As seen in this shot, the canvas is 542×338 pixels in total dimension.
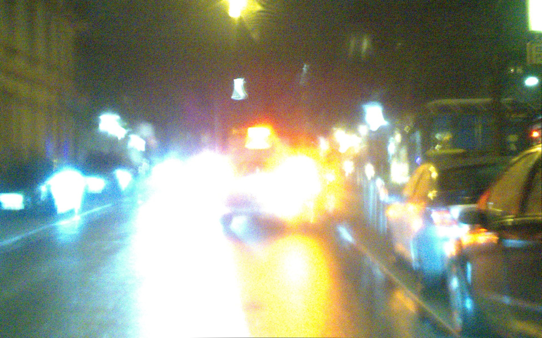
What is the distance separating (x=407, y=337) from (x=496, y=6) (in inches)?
968

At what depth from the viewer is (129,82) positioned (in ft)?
211

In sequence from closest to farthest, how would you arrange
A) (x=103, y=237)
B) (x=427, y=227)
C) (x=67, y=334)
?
(x=67, y=334) → (x=427, y=227) → (x=103, y=237)

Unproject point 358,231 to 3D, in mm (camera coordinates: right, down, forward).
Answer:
(1667, 1239, 18132)

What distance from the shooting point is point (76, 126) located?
4813 cm

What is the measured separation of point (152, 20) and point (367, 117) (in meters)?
18.3

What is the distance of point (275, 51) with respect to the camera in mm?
60764

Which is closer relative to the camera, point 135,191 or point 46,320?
point 46,320

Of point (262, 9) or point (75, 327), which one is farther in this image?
point (262, 9)

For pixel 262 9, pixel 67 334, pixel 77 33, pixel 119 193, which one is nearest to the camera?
pixel 67 334

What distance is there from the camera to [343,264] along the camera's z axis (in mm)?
13216

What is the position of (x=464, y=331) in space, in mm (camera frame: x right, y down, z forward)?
(1586, 1339, 7845)

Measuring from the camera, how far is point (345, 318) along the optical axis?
357 inches

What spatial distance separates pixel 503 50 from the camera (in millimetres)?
31788

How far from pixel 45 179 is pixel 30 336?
1581 centimetres

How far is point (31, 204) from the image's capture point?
23151 millimetres

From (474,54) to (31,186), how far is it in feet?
50.4

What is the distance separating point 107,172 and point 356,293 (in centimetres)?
2437

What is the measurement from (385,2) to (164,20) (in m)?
14.6

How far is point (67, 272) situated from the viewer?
12.1 metres

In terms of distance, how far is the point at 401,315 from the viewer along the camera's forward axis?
9140 millimetres

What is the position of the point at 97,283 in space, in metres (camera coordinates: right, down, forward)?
(-1.98, 1.35, 11.15)
